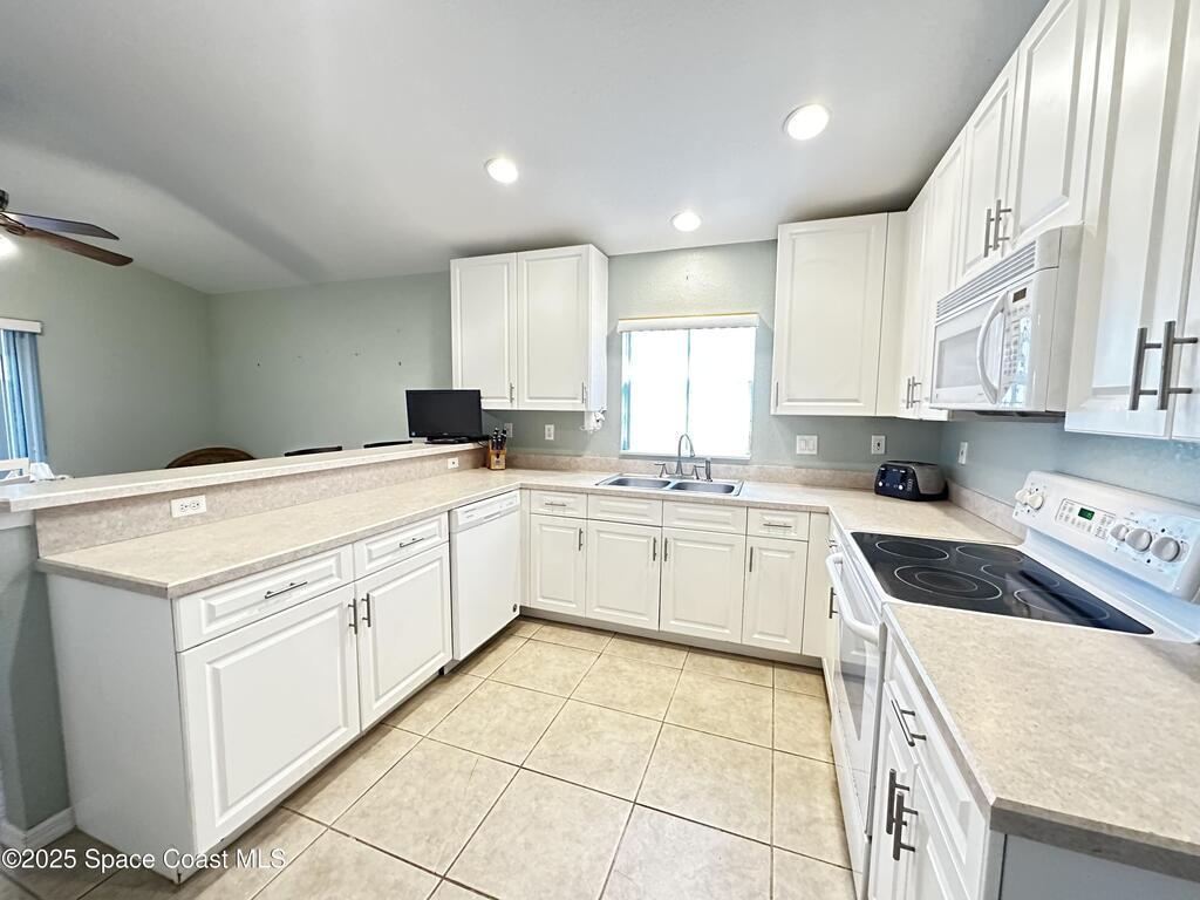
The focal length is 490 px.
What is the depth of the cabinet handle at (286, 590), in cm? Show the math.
Opposite edges: (264, 597), (307, 581)
Real size ≈ 15.0 cm
Apparent size = sqrt((307 - 264)^2 + (597 - 581)^2) = 46 px
Depth = focal length * real size / apparent size = 490 * 15.0 / 46 = 159.8 cm
